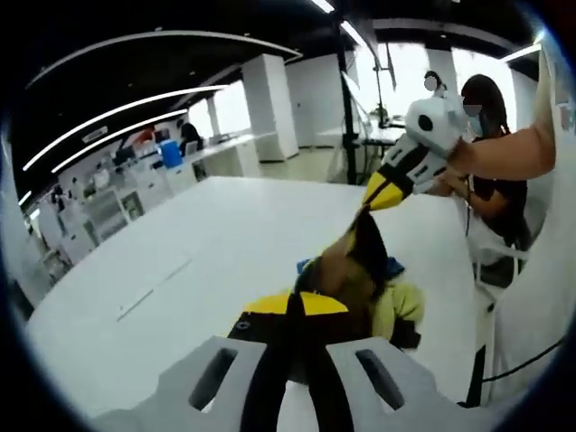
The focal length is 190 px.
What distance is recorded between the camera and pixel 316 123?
447.6 centimetres

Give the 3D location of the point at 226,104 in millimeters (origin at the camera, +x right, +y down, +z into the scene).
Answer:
(-1864, -3303, 4826)

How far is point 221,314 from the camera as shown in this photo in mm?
272

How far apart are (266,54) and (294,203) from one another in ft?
14.508

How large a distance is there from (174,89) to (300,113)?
3811 mm

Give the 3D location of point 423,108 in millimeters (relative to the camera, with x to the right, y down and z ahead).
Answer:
(168, -133, 167)

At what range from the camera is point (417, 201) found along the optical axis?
0.451m

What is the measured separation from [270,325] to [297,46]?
5127 millimetres

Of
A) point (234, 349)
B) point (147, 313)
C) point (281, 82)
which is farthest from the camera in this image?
point (281, 82)

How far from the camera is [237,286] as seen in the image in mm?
323

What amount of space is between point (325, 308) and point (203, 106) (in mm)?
6993

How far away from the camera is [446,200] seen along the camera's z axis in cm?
42.4

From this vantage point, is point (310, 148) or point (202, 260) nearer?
point (202, 260)

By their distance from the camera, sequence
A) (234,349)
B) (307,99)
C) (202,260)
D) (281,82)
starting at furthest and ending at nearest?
1. (307,99)
2. (281,82)
3. (202,260)
4. (234,349)

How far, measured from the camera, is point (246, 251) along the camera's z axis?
0.409 meters

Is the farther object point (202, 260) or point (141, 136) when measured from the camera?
point (141, 136)

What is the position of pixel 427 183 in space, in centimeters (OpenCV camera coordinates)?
(18.1, -4.1, 20.0)

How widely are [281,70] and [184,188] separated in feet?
11.802

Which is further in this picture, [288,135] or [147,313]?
[288,135]

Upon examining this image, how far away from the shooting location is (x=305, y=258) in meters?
0.359

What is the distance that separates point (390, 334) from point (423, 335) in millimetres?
65

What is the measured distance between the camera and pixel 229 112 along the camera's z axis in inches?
192.16

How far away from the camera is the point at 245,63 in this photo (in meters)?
3.356
